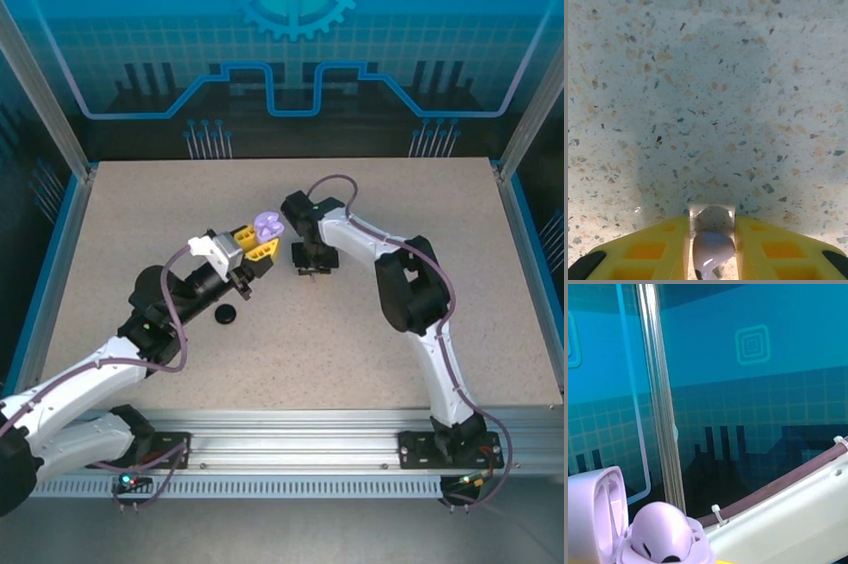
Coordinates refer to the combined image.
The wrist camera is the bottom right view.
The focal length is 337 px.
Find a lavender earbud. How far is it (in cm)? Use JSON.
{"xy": [663, 540], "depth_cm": 6.4}
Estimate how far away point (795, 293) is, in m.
0.642
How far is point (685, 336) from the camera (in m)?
0.814
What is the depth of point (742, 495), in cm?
82.8
